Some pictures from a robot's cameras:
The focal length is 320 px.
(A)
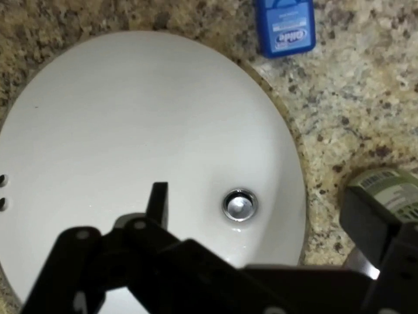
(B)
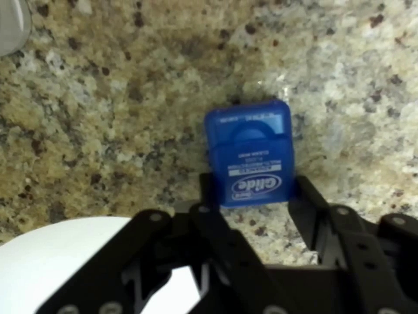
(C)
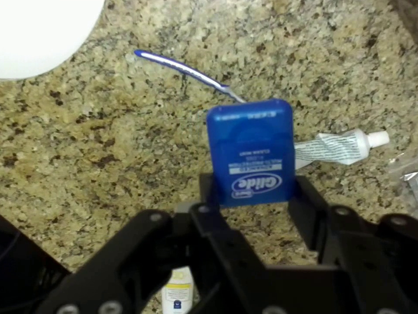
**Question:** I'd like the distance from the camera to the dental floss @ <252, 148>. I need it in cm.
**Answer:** around 15.6cm

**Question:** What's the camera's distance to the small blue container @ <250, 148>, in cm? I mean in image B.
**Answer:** around 14.5cm

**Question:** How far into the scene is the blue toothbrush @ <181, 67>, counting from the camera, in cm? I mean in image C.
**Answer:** around 36.3cm

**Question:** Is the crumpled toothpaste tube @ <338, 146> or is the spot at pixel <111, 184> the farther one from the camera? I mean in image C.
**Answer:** the spot at pixel <111, 184>

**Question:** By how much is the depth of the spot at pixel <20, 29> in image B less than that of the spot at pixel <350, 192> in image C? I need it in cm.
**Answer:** 27.5cm

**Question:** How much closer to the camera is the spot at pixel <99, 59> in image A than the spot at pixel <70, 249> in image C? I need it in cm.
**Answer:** 19.2cm

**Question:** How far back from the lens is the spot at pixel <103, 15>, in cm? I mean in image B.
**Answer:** around 15.4cm

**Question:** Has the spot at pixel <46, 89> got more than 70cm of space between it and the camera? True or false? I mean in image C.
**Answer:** false

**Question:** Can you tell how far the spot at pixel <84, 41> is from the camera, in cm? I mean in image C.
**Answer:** around 36.2cm

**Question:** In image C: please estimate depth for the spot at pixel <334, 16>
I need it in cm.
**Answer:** around 34.6cm

